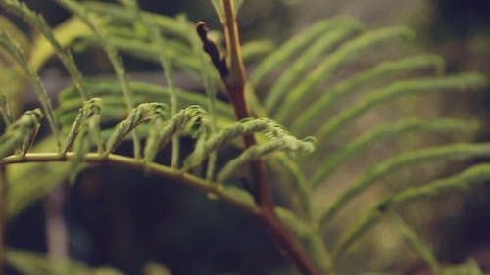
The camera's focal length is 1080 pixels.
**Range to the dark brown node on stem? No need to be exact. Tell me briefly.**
Roughly 31 centimeters.

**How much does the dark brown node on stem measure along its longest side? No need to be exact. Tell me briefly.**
around 2 centimeters

